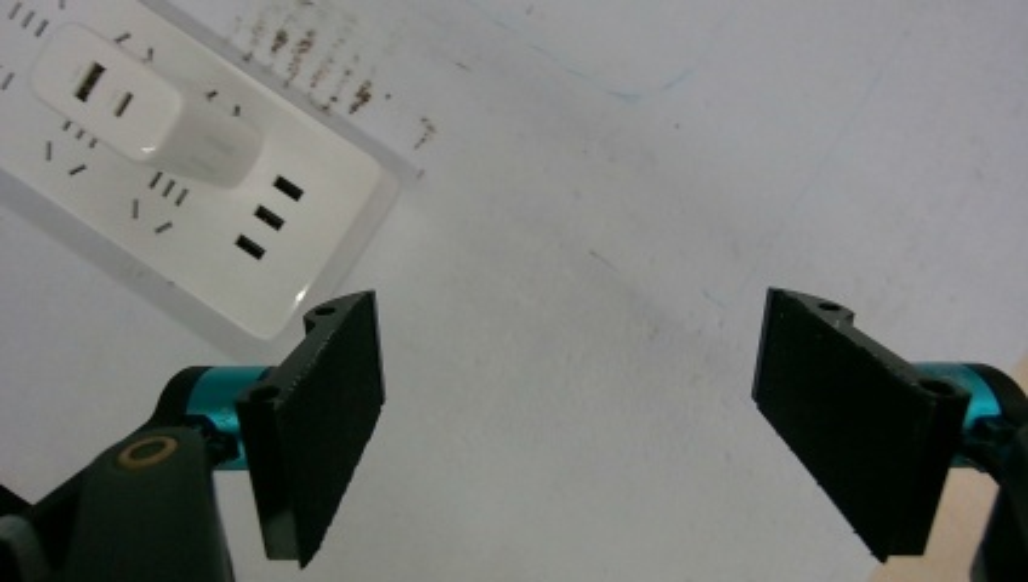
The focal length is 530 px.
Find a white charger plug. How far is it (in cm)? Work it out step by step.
Pixel: (151, 117)
Edges: (122, 154), (165, 78)
Size in the image = √((165 - 122)² + (154 - 78)²) = 87 px
Actual size ≈ 3.1 cm
Depth = focal length × actual size / size in the image = 530 × 3.1 / 87 = 18.9 cm
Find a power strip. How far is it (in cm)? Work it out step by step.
Pixel: (236, 212)
Edges: (107, 236), (224, 60)
Size in the image = √((224 - 107)² + (236 - 60)²) = 211 px
Actual size ≈ 8.3 cm
Depth = focal length × actual size / size in the image = 530 × 8.3 / 211 = 20.8 cm
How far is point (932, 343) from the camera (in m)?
0.230
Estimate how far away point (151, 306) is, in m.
0.234
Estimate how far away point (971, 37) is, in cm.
22.9
